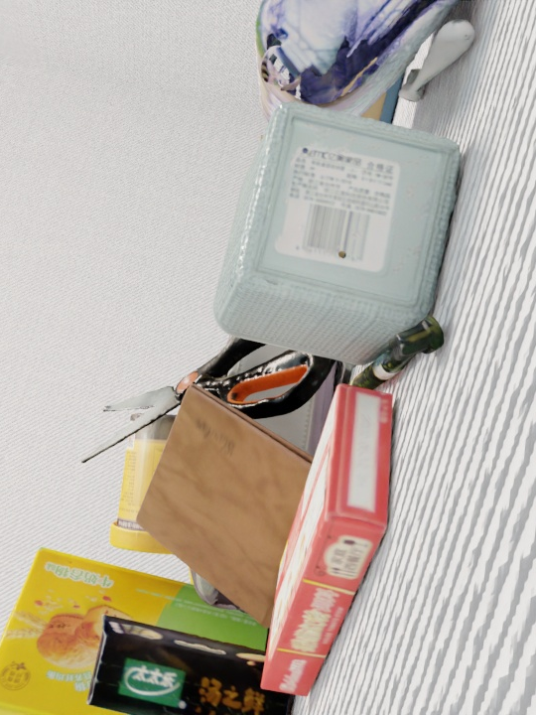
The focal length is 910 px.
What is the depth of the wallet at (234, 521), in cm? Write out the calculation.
Edges: (194, 385), (265, 626)
Physical size across the line of sight: about 14.7 cm
Size in the image = sqrt((265 - 194)^2 + (626 - 385)^2) = 251 px
Distance from the camera = focal length * physical size / size in the image = 910 * 14.7 / 251 = 53.3 cm
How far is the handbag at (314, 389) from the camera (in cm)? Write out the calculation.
Edges: (299, 353), (200, 597)
Physical size across the line of sight: about 19.2 cm
Size in the image = sqrt((299 - 200)^2 + (597 - 353)^2) = 263 px
Distance from the camera = focal length * physical size / size in the image = 910 * 19.2 / 263 = 66.4 cm
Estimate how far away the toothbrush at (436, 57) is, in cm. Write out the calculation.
Edges: (469, 21), (400, 97)
Physical size across the line of sight: about 5.4 cm
Size in the image = sqrt((469 - 400)^2 + (97 - 21)^2) = 103 px
Distance from the camera = focal length * physical size / size in the image = 910 * 5.4 / 103 = 47.7 cm
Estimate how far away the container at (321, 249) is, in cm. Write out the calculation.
Edges: (364, 117), (309, 354)
Physical size across the line of sight: about 10.8 cm
Size in the image = sqrt((364 - 309)^2 + (354 - 117)^2) = 243 px
Distance from the camera = focal length * physical size / size in the image = 910 * 10.8 / 243 = 40.4 cm
